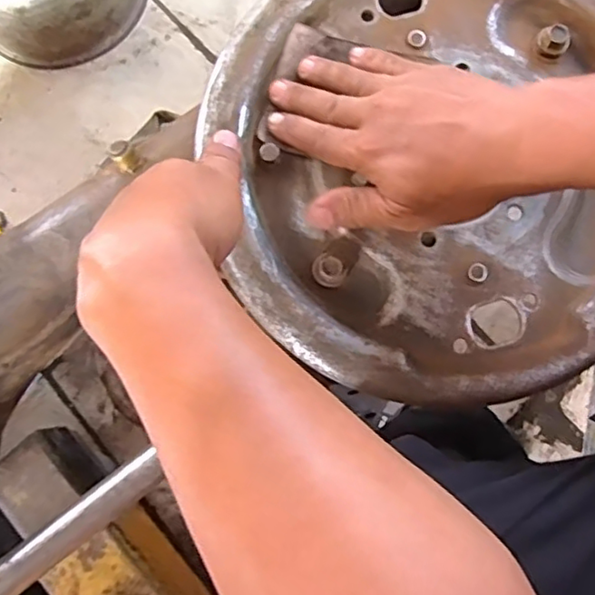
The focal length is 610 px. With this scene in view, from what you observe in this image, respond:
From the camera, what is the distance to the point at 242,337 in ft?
0.767

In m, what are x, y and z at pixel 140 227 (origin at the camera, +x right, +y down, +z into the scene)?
(-0.061, -0.028, 0.246)

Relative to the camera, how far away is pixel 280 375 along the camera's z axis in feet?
0.757

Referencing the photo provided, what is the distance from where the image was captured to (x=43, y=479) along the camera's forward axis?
1.860 feet

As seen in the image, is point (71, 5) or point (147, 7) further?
point (147, 7)

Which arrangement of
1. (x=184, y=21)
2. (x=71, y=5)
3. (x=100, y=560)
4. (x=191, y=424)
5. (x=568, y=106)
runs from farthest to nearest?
1. (x=184, y=21)
2. (x=71, y=5)
3. (x=100, y=560)
4. (x=568, y=106)
5. (x=191, y=424)

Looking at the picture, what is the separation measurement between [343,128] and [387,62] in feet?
0.164

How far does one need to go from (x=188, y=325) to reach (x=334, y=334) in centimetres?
14.0

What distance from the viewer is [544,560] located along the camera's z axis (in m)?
0.258

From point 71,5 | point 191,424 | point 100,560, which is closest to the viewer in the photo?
point 191,424

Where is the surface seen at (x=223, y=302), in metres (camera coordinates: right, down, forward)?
(-0.027, 0.001, 0.238)

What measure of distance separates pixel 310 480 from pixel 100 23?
73.4 centimetres

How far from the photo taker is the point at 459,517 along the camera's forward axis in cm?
21.3

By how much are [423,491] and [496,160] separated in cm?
16.0

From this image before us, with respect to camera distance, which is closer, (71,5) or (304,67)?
(304,67)

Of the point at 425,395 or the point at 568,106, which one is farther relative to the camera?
the point at 425,395

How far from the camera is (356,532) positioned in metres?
0.197

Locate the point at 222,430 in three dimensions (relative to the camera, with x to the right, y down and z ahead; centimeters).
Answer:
(-2.4, 4.4, 21.2)

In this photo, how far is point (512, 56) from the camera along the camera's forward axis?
375 mm

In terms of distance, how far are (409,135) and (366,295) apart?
10.5 cm

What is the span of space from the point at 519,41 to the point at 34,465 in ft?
1.716

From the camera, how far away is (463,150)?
291 mm

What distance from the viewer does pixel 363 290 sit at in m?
0.369
